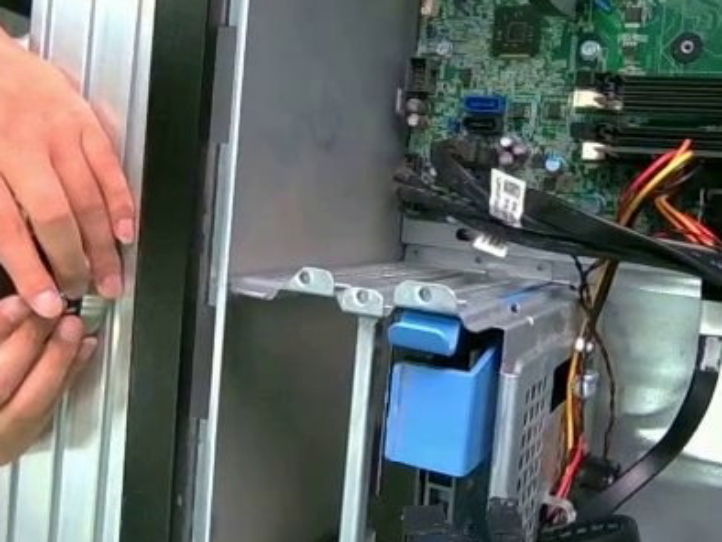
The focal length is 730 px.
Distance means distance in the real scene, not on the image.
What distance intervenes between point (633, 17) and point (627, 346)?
0.139m

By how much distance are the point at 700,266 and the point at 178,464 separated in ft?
0.548

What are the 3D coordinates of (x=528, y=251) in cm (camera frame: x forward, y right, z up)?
(31.9, 7.4, 0.9)

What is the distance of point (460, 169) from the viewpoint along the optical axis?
0.870ft

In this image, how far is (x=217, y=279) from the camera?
20.3cm

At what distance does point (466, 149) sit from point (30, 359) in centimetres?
27.9

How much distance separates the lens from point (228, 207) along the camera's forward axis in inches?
7.89

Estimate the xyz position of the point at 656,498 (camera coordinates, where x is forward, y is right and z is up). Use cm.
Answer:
(30.8, 12.7, -9.8)

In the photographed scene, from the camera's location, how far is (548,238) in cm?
24.5

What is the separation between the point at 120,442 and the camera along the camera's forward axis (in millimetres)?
461

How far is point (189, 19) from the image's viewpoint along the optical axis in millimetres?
196

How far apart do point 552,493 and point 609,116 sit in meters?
0.151

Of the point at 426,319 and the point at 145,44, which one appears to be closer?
the point at 426,319

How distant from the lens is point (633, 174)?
288mm

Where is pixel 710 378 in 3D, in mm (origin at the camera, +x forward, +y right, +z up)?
(239, 118, -36)

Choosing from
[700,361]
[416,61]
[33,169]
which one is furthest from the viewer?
[33,169]

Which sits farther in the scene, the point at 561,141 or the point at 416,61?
the point at 416,61

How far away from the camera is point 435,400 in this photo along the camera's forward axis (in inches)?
7.32

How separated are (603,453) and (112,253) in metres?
0.295

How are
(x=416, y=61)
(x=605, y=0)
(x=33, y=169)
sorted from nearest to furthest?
(x=605, y=0) < (x=416, y=61) < (x=33, y=169)

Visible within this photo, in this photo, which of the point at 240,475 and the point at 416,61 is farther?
the point at 416,61

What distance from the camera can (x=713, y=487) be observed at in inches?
11.71

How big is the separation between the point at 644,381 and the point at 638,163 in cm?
9.5
